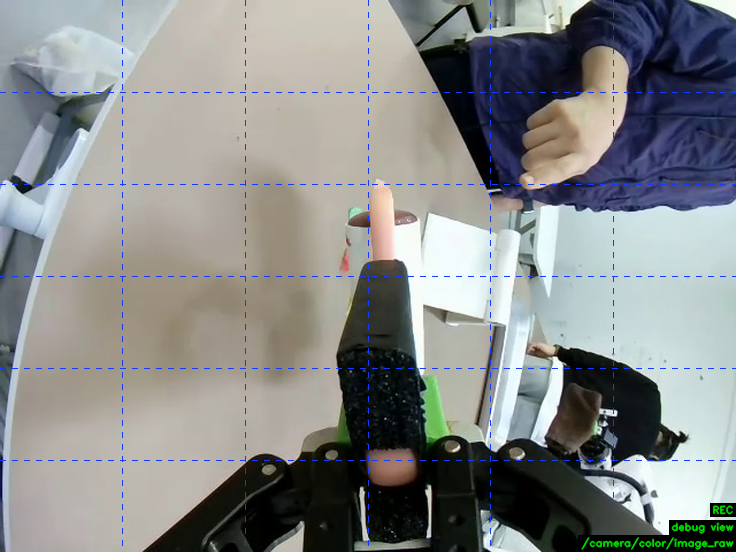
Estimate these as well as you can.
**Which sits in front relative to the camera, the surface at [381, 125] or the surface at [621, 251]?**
the surface at [381, 125]

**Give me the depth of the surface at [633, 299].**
approx. 3.75 metres

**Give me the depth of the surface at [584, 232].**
approx. 3.75 metres

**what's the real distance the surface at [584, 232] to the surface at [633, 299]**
approx. 0.89 metres

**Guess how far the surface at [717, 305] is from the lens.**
approx. 3.26 metres

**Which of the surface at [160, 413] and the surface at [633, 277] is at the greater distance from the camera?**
the surface at [633, 277]

